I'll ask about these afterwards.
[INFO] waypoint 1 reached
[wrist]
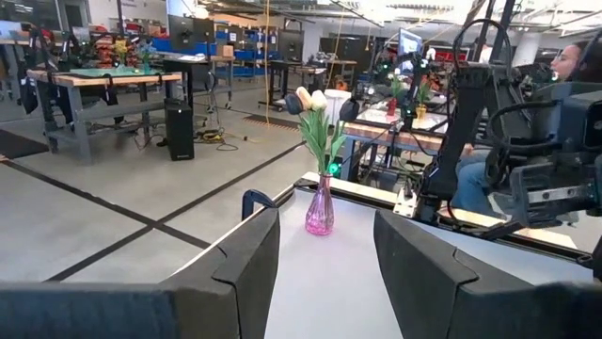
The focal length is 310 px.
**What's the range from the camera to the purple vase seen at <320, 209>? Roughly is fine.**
0.7 metres.

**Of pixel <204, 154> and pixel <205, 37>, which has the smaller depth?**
Pixel <204, 154>.

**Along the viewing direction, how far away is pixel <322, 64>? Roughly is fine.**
5.3 metres.

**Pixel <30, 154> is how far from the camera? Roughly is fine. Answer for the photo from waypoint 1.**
3.2 metres.

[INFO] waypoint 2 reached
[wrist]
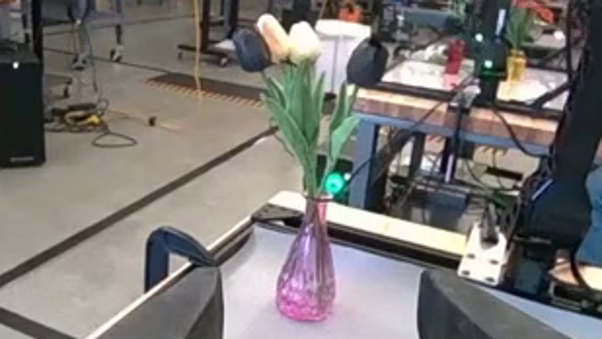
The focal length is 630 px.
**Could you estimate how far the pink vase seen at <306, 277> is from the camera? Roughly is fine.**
0.7 metres.

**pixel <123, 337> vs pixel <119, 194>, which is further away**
Pixel <119, 194>.

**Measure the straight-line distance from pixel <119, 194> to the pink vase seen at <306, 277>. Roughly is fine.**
2.6 metres.

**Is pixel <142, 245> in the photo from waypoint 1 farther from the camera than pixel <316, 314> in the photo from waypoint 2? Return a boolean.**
True

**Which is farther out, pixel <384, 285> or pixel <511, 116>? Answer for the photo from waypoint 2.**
Pixel <511, 116>.

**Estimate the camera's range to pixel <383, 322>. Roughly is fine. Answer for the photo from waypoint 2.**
0.7 metres.

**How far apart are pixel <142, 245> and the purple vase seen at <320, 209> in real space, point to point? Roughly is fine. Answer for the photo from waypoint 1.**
1.7 metres.

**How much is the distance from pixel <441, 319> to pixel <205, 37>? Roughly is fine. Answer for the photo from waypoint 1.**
4.9 metres.

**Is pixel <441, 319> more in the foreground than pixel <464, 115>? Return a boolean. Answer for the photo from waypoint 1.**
True

